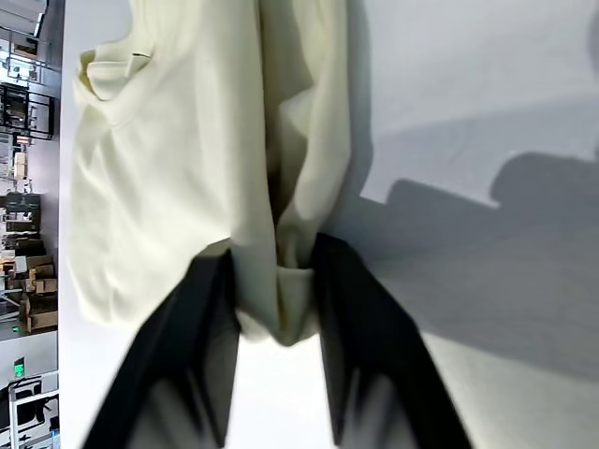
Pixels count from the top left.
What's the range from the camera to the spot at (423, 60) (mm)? Roughly 72 millimetres from the viewpoint.
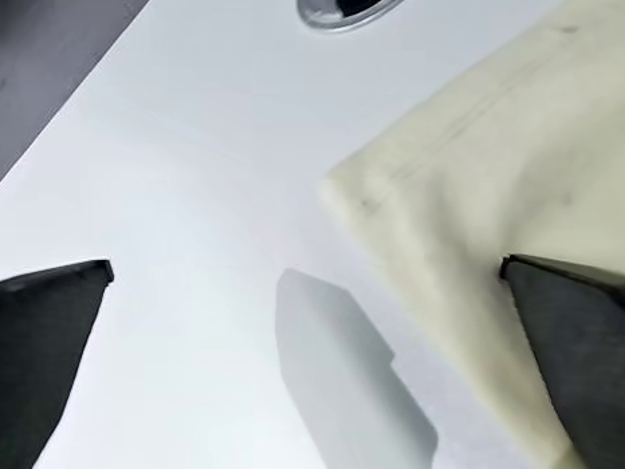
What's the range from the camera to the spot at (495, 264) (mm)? Roughly 97 millimetres from the viewpoint.
